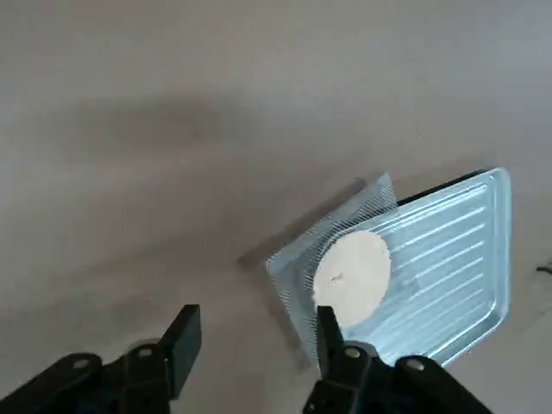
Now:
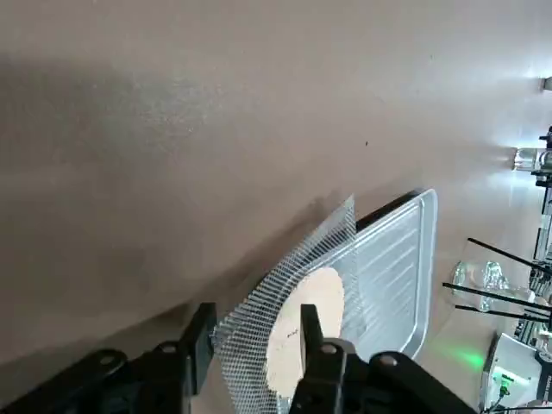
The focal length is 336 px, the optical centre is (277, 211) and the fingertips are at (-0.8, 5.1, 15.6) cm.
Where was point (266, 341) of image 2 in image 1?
[311, 278]
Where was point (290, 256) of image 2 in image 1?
[325, 221]
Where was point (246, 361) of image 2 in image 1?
[293, 289]
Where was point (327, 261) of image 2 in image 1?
[367, 226]
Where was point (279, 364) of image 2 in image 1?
[323, 298]
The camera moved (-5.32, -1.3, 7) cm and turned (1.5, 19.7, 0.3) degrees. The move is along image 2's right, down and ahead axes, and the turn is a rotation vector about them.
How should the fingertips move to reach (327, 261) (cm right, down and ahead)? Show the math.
Match in image 1: (367, 226)
Lens distortion: small
Corrected for the turn = (367, 226) rotated by (-1.5, -19.7, -0.3) degrees = (249, 234)
Disparity in x = 249 − 327 = -78 px
Pixels from centre = 249 − 277 = -28 px
Depth = (focal length × move right − pixels from centre × move ahead) ÷ disparity = (336 × (-5.32) − (-28) × 7) ÷ (-78) = (-1787.52 − (-196)) ÷ (-78) = -1591.52 ÷ (-78) = 20.4 cm
Right of the camera = (x − centre x) × depth ÷ focal length = (327 − 277) × 20.4 ÷ 336 = 3.0 cm
Down from the camera = (y − centre y) × depth ÷ focal length = (261 − 211) × 20.4 ÷ 336 = 3.0 cm
Offset = (right, down, depth) − fingertips = (3.0, 3.0, 20.4) − (-0.8, 5.1, 15.6) = (3.8, -2.1, 4.8) cm
Between the fingers? no
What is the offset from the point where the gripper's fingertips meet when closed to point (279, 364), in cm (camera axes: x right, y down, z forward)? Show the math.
Match in image 1: (323, 298)
Lens distortion: small
Corrected for the turn = (323, 298) rotated by (-1.5, -19.7, -0.3) degrees = (207, 309)
Disparity in x = 207 − 279 = -72 px
Pixels from centre = 207 − 277 = -70 px
Depth = (focal length × move right − pixels from centre × move ahead) ÷ disparity = (336 × (-5.32) − (-70) × 7) ÷ (-72) = (-1787.52 − (-490)) ÷ (-72) = -1297.52 ÷ (-72) = 18.0 cm
Right of the camera = (x − centre x) × depth ÷ focal length = (279 − 277) × 18.0 ÷ 336 = 0.1 cm
Down from the camera = (y − centre y) × depth ÷ focal length = (364 − 211) × 18.0 ÷ 336 = 8.2 cm
Offset = (right, down, depth) − fingertips = (0.1, 8.2, 18.0) − (-0.8, 5.1, 15.6) = (0.9, 3.1, 2.4) cm
Between the fingers? no
